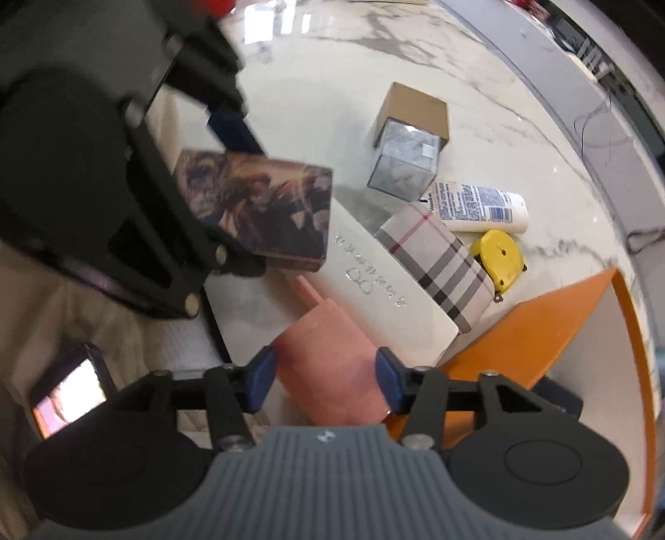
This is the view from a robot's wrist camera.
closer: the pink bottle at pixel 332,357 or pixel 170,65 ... Pixel 170,65.
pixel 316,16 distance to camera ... 33.1 cm.
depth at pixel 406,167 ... 21.8 cm.
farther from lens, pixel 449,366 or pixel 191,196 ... Pixel 449,366.
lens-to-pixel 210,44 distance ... 10.1 cm.
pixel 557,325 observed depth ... 14.2 cm.
